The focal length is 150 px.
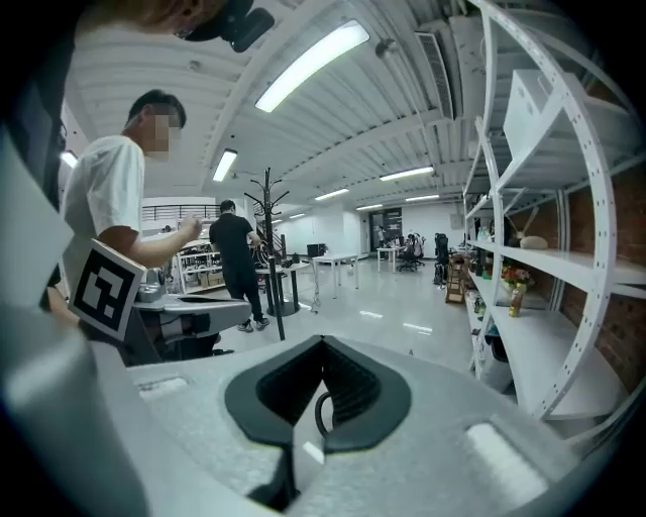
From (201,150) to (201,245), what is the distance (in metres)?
2.309

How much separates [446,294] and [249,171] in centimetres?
471.5

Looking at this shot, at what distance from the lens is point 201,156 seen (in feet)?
6.560

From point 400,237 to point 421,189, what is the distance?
194.5 cm

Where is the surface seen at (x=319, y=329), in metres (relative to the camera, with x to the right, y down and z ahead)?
(-0.068, 0.871, 1.784)

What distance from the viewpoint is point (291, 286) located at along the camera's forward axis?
11.860ft

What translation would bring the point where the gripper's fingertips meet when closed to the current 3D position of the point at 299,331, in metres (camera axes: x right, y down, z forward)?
(-0.307, 0.832, 1.638)

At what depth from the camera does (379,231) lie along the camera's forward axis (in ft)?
16.566

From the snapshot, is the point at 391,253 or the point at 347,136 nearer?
the point at 347,136

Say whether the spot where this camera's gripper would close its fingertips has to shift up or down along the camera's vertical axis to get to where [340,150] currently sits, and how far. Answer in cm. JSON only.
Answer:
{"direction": "up", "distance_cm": 204.3}

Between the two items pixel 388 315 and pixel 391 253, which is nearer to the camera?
pixel 388 315

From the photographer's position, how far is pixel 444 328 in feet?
4.762

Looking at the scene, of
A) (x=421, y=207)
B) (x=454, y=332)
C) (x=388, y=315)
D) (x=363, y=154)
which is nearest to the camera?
(x=454, y=332)

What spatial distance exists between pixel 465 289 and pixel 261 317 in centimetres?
315.6

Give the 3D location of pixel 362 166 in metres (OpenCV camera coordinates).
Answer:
(0.921, -2.270, 3.311)

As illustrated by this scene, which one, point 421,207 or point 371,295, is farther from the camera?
point 421,207

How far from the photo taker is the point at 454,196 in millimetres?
4270

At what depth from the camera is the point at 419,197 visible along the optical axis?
181.01 inches

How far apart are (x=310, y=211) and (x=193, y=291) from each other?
4.183m

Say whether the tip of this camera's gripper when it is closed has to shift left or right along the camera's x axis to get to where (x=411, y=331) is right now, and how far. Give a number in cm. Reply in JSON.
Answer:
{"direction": "right", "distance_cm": 101.5}

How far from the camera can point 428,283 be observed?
317.3 centimetres

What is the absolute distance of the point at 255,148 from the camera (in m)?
2.252

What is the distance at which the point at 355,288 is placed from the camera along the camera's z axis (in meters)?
3.306

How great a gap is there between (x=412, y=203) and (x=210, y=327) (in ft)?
19.749

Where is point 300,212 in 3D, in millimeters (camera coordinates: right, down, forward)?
(-879, -1668, 5247)

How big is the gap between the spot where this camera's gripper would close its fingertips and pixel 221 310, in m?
0.112

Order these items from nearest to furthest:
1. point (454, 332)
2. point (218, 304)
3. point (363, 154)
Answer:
point (218, 304)
point (454, 332)
point (363, 154)
